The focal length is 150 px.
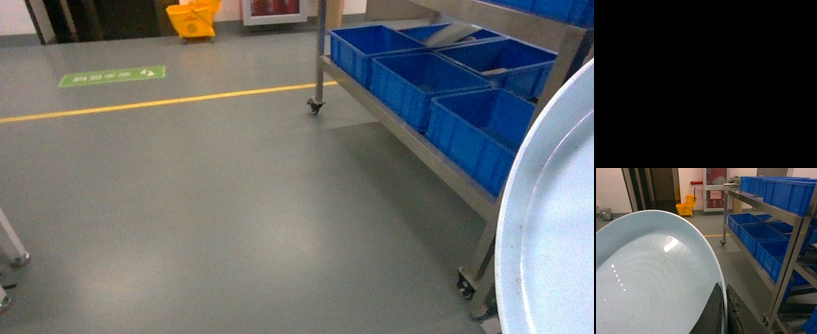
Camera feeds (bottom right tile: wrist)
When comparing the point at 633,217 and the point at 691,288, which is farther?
the point at 633,217

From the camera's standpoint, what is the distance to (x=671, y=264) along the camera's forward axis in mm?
131

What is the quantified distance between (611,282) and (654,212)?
0.080 meters

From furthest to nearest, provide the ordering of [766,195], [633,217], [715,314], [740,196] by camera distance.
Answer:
[740,196]
[766,195]
[633,217]
[715,314]

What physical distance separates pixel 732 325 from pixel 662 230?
0.105 metres

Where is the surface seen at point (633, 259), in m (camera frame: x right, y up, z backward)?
(-0.072, -0.008, -0.147)

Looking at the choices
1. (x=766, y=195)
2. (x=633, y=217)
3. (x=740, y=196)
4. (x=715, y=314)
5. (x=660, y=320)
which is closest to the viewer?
(x=715, y=314)

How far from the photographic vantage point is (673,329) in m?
0.108

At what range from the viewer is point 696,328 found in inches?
2.45

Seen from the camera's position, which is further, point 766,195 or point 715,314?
point 766,195

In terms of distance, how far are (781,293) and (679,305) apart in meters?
0.951

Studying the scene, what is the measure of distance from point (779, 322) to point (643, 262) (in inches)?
41.33

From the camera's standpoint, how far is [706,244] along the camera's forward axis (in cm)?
10.2

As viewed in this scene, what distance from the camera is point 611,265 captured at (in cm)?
15.0

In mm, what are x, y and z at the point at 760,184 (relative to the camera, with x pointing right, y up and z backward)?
(524, 658, -1450)

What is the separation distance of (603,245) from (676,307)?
0.324 feet

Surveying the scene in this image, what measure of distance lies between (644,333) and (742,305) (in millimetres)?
84

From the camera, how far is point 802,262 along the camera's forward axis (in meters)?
0.772

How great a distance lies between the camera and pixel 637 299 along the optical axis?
0.128 metres

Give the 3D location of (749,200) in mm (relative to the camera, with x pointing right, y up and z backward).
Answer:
(390, 461, -1340)

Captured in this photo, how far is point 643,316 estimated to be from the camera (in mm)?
119

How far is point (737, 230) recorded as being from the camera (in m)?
1.809

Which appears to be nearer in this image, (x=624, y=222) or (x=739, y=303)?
(x=739, y=303)
